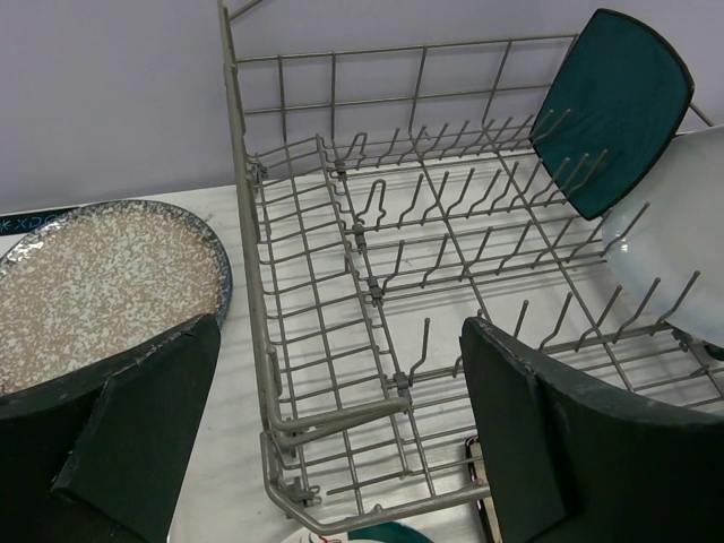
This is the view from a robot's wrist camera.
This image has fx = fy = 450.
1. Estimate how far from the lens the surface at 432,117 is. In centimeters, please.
From where the picture was taken, the surface at 432,117 is about 59.7 centimetres away.
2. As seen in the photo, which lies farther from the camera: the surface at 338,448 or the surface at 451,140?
Of the surface at 338,448 and the surface at 451,140, the one farther from the camera is the surface at 451,140.
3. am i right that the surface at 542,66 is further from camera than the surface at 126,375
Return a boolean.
True
